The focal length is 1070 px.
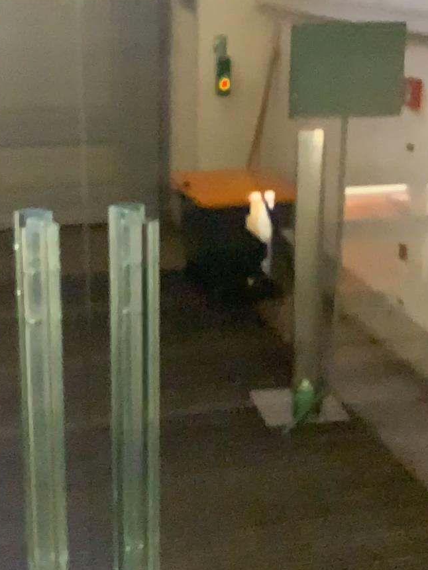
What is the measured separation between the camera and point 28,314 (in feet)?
8.55

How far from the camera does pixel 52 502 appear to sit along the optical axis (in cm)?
270

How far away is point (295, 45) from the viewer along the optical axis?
4681mm

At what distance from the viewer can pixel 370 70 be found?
456cm

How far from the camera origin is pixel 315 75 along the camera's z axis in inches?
182
